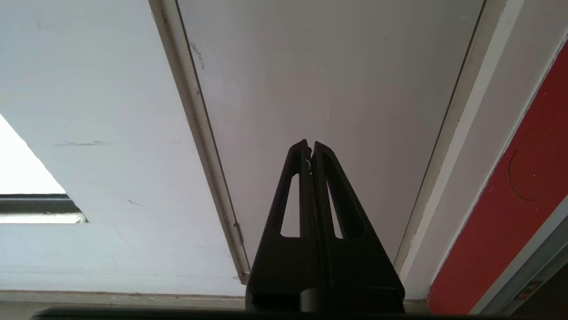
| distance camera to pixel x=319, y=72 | 54.1 centimetres |
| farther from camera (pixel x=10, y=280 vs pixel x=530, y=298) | Pixel x=10, y=280 |
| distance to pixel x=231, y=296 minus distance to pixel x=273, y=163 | 41.7 centimetres |
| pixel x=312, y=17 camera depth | 47.9 centimetres |
